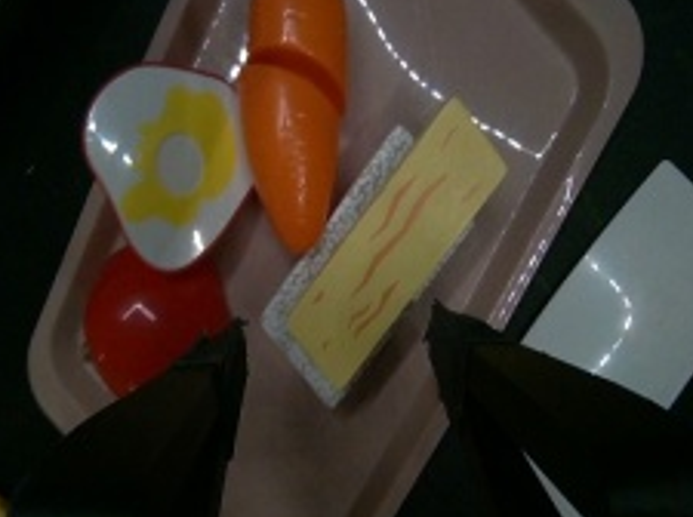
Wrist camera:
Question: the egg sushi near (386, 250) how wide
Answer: Approximately 34 mm.

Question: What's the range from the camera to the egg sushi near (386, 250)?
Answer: Approximately 148 mm.

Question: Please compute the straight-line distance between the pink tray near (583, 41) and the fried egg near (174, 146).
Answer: Approximately 144 mm.

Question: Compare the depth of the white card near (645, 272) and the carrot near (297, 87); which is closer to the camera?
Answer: The carrot.

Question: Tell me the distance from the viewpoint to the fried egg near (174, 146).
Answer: Approximately 160 mm.

